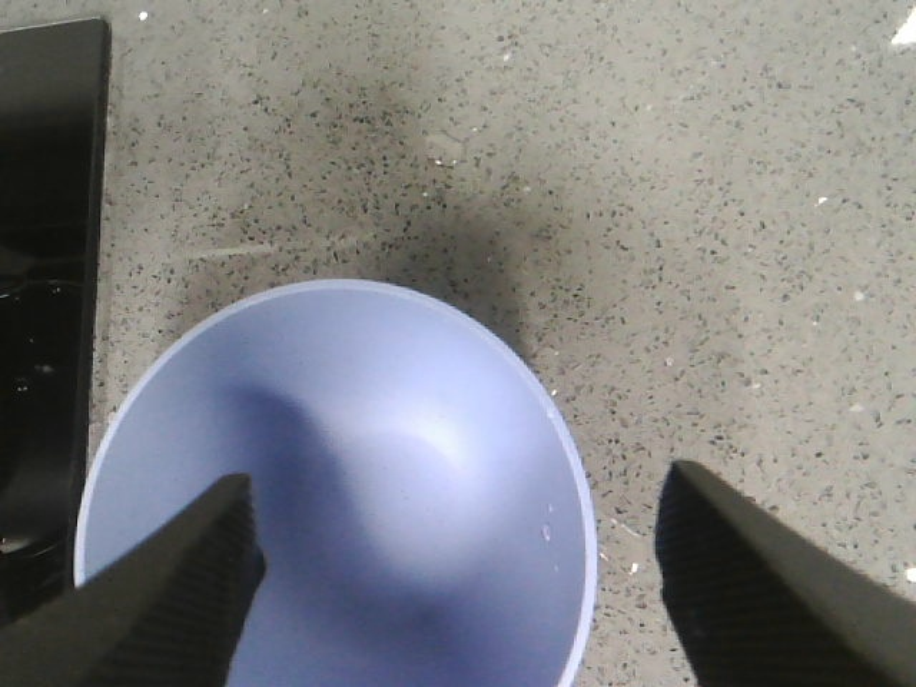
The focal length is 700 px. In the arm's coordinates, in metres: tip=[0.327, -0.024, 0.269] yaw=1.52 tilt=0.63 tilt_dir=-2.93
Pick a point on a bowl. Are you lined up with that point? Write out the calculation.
Bowl: pixel (408, 457)
Going straight down, the gripper lands at: (527, 510)
Offset right in the picture: about -0.046 m
Offset up in the picture: about 0.020 m
Picture right, in the arm's axes = (cos(yaw), sin(yaw)) = (cos(1.52), sin(1.52)) = (0.051, 0.999)
Picture up, in the arm's axes = (-sin(yaw), cos(yaw)) = (-0.999, 0.051)
Move = offset right * picture right + offset up * picture up = -0.046 * (0.051, 0.999) + 0.020 * (-0.999, 0.051) = (-0.022, -0.045) m
Goal = tip + move = (0.327, -0.024) + (-0.022, -0.045) = (0.305, -0.069) m
Length of the move = sqrt((-0.022)^2 + (-0.045)^2) = 0.050 m
Lined up (within 0.02 m)? 0.050 >= 0.02, so no
